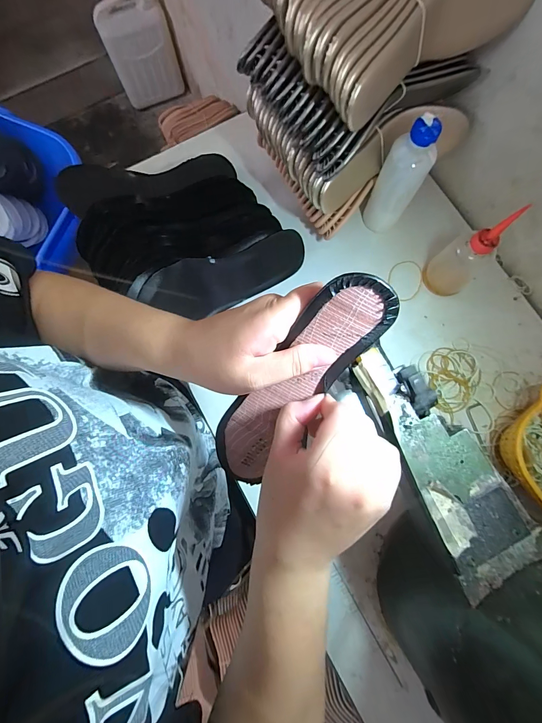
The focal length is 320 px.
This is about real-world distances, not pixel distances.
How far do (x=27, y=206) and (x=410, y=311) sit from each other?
2.626 ft

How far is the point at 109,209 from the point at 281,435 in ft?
1.308

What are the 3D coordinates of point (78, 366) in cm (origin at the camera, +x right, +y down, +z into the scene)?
(-17.5, 0.5, 29.4)

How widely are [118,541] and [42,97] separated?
2.043m

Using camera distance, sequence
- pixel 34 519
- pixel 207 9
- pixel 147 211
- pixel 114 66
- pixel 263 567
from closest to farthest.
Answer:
pixel 34 519 < pixel 263 567 < pixel 147 211 < pixel 207 9 < pixel 114 66

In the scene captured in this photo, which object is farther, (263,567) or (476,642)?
(476,642)

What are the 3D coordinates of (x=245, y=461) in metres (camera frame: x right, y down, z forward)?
(-0.024, 0.096, 0.307)

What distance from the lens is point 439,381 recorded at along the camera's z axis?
18.65 inches

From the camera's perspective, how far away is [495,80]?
38.7 centimetres

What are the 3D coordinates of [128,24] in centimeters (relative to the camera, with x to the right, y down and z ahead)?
(-55.7, -131.4, 125.8)

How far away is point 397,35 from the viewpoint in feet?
0.955

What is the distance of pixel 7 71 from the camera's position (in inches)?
55.19

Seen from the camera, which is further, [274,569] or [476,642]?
[476,642]

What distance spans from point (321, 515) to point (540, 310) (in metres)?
0.511

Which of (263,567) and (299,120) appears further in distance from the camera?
(299,120)

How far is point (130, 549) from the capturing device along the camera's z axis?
0.679 feet

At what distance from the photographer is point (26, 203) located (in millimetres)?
687

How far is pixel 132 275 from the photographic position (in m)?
0.418

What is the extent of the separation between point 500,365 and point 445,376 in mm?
84

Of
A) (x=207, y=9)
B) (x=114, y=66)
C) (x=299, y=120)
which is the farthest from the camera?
(x=114, y=66)

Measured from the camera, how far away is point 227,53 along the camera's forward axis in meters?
1.082

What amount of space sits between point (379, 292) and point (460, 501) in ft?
0.677

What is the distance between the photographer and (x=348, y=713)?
2.539 feet
